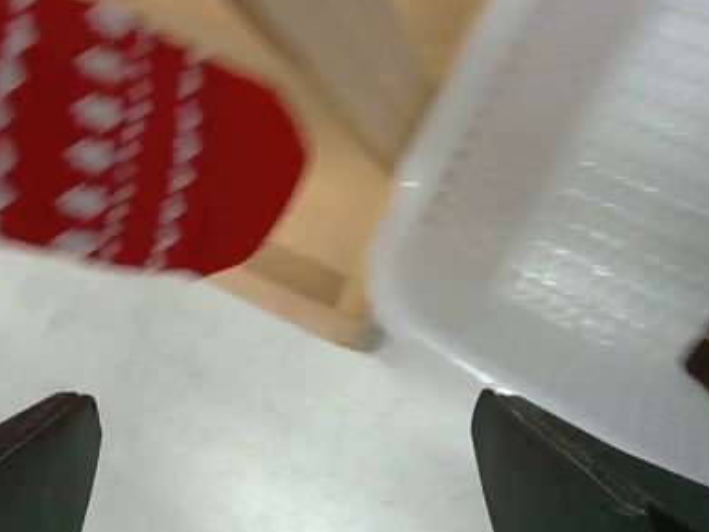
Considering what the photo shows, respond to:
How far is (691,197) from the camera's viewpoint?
0.378m

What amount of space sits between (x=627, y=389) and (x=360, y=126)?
6.94 inches

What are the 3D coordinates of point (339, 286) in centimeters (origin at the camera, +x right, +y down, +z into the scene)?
(-0.9, 1.2, 42.3)

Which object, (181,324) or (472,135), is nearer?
(472,135)

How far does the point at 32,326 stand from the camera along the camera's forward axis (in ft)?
1.601

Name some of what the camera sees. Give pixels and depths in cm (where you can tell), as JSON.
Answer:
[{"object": "white basket", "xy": [531, 89], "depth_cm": 35.3}, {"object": "red sock", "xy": [15, 107]}]

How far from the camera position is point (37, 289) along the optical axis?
1.609 ft

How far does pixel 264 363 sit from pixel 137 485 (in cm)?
11.8

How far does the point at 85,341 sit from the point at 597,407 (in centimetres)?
32.8

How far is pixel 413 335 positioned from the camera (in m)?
0.305

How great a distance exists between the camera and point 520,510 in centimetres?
12.0

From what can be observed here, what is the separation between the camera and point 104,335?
470 mm

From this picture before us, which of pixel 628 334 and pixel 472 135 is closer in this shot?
pixel 472 135

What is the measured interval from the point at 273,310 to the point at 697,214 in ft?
0.715

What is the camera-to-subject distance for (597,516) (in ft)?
0.300

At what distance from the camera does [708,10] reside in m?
0.388

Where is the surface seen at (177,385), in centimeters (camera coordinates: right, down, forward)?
(-11.2, 7.6, 44.9)
